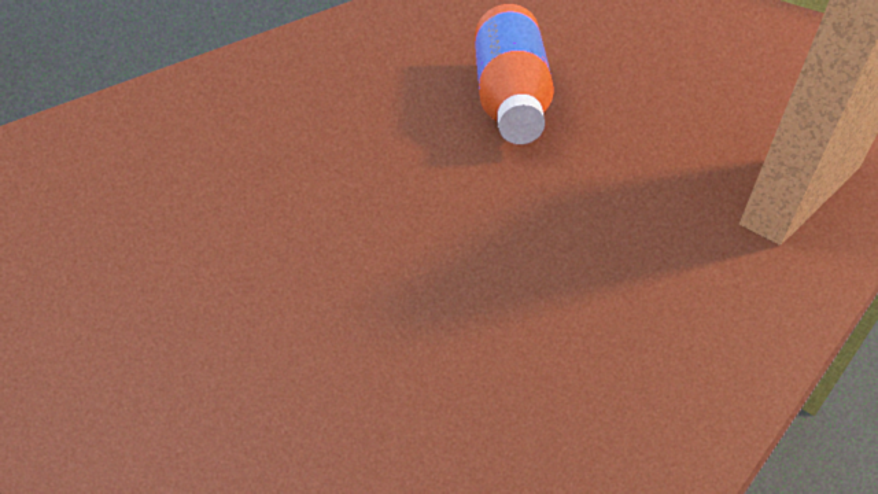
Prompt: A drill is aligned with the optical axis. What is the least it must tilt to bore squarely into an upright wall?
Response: 41 degrees

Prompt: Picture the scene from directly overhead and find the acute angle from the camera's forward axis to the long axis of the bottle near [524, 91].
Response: 1 degree

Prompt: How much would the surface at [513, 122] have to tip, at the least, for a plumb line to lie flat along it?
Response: 0 degrees

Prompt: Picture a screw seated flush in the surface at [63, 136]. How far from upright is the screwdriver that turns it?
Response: 0 degrees

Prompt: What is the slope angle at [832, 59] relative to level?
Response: 90 degrees

